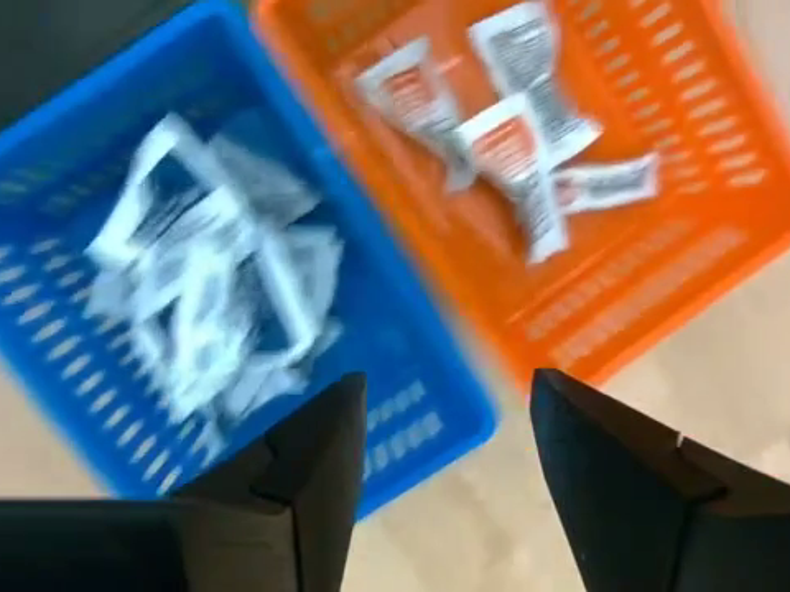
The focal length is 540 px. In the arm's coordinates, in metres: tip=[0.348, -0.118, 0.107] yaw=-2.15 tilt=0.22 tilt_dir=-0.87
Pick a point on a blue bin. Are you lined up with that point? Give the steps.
Blue bin: at (196, 313)
Spot straight below the gripper: (419, 334)
Gap right in the picture ≈ -0.070 m
Gap up in the picture ≈ 0.004 m
Picture right, in the arm's axes = (cos(yaw), sin(yaw)) = (cos(-2.15), sin(-2.15)) = (-0.547, -0.837)
Picture up, in the arm's axes = (-sin(yaw), cos(yaw)) = (0.837, -0.547)
Move = gap right × picture right + gap up × picture up = -0.070 × (-0.547, -0.837) + 0.004 × (0.837, -0.547) = (0.042, 0.056) m
Target = tip + move = (0.348, -0.118) + (0.042, 0.056) = (0.390, -0.062) m
Length of the move = √(0.042² + 0.056²) = 0.070 m
Lined up (within 0.02 m)? 0.070 ≥ 0.02, so no
